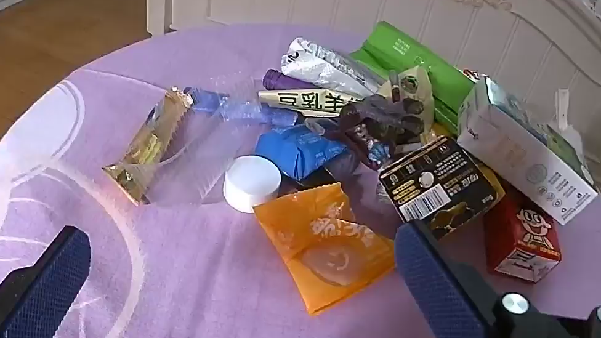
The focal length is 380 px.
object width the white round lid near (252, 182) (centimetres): 3.2
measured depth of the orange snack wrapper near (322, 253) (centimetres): 18.9
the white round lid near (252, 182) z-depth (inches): 8.6
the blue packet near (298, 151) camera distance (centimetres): 22.6
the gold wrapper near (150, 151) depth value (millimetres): 239
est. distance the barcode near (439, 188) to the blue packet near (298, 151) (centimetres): 8.9
